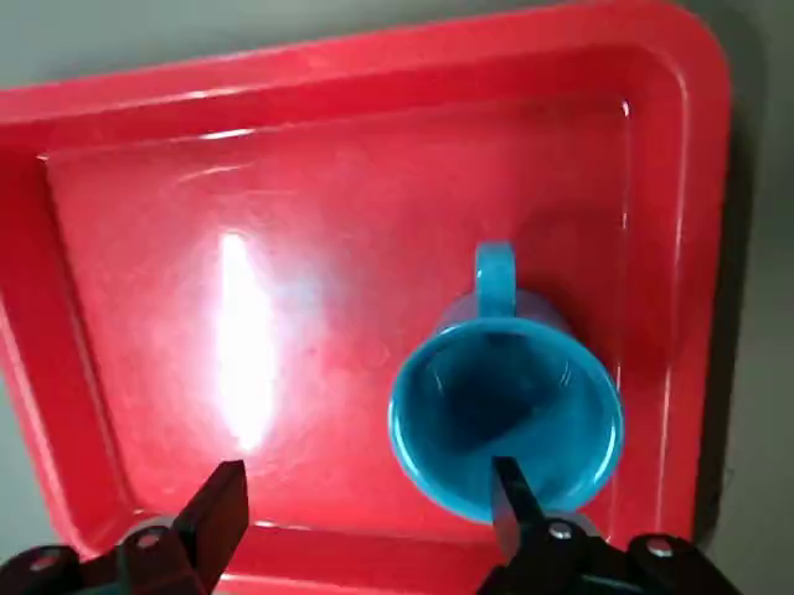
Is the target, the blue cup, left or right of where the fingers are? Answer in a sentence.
With the gripper as reference, the blue cup sits to the right.

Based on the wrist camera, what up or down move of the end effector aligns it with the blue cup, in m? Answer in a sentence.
Looking through the wrist camera, the vertical separation between the gripper's forward line and the blue cup is 0.007 m up.

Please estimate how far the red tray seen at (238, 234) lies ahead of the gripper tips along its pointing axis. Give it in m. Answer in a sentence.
In the pointing direction, the distance still to close between the jaws and the red tray is 0.088 m.

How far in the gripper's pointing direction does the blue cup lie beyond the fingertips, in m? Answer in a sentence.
Looking down the gripper's axis, the fingertips are behind the blue cup by 0.068 m.

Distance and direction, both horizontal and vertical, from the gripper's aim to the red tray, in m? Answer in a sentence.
The planar move that aligns the end effector with the red tray is 0.070 m left and 0.077 m up.

